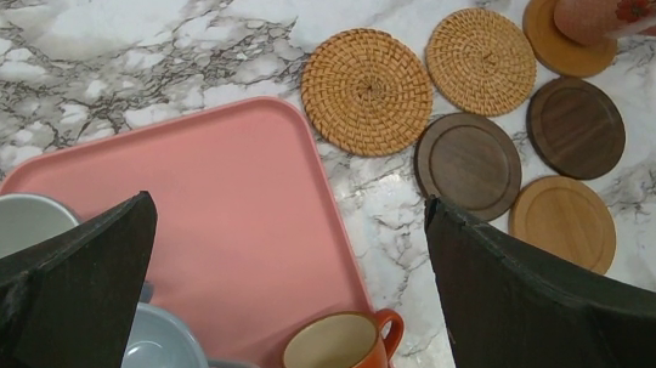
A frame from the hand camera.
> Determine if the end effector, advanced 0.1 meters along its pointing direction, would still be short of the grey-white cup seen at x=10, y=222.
no
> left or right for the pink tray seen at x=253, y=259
left
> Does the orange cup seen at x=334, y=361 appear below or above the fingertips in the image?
below
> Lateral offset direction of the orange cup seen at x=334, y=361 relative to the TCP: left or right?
right
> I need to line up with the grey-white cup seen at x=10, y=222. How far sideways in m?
left by 0.156 meters
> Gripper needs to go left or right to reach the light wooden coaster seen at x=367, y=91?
right
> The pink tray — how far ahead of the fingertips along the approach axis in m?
0.075 meters
